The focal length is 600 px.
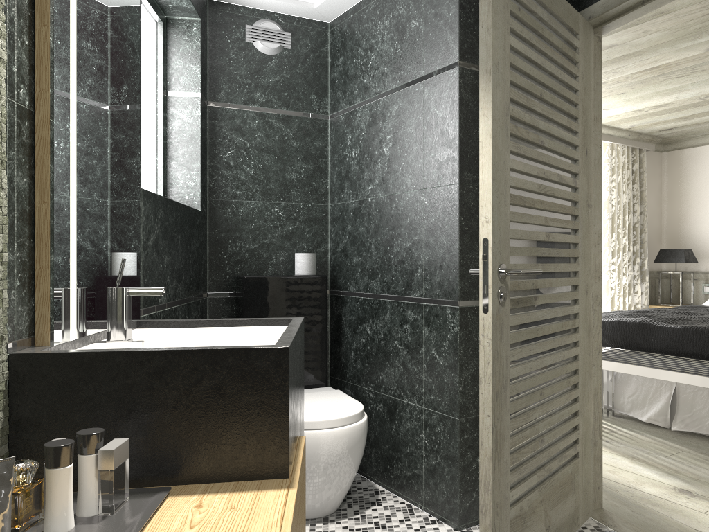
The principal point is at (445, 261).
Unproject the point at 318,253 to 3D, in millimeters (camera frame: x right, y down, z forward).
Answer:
(-808, -53, 3865)

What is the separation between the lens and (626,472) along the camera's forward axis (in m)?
3.62

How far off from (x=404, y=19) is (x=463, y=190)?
41.4 inches

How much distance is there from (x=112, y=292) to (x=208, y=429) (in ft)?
1.94

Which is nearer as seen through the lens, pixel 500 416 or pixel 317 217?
pixel 500 416

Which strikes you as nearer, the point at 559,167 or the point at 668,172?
the point at 559,167

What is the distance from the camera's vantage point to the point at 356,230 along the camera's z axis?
361 centimetres

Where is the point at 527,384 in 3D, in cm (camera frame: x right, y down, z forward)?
(32, 49, 238)

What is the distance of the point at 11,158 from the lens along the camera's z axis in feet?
4.55

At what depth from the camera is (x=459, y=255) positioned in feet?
9.28

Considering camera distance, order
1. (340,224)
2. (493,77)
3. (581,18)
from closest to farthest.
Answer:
(493,77), (581,18), (340,224)

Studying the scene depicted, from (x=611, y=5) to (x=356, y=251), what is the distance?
190cm

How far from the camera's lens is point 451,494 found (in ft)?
9.43

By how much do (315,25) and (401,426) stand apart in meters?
2.53

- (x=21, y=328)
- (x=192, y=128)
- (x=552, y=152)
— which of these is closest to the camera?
(x=21, y=328)

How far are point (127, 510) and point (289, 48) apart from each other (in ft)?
10.2

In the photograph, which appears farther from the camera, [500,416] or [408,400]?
[408,400]

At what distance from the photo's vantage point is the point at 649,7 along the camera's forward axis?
2.75 m

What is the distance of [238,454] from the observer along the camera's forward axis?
4.79ft

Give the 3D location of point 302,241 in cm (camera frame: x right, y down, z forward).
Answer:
(-90, -13, 382)

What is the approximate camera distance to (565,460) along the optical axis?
8.91ft

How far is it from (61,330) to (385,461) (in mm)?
2134

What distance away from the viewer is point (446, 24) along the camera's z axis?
2.90 m
